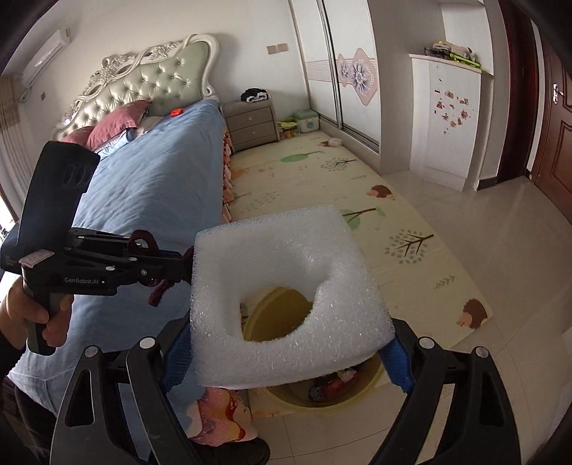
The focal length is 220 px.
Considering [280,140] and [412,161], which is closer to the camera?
[412,161]

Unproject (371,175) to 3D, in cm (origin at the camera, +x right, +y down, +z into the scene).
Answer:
(50.6, -37.8, 117.2)

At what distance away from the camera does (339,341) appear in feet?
0.256

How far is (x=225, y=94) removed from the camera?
169.7 centimetres

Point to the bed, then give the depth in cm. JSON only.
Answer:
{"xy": [149, 185], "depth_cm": 41.1}

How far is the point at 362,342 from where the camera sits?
0.248ft

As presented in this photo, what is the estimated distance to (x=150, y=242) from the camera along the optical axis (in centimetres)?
16.2

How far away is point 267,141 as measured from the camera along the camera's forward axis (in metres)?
1.782

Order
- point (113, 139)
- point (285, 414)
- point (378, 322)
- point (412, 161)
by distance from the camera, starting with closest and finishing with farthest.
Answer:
1. point (378, 322)
2. point (285, 414)
3. point (412, 161)
4. point (113, 139)

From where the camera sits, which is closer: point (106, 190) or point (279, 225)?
point (279, 225)

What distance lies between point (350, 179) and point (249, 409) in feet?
3.870

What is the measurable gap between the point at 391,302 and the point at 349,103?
1303mm

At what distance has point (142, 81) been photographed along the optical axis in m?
1.276

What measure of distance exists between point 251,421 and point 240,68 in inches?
94.43

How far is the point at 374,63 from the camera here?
2.610ft

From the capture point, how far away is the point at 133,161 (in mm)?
630

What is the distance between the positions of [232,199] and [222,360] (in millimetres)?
1024

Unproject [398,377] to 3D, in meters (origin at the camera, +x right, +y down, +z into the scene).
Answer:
(0.043, 0.051, 0.063)
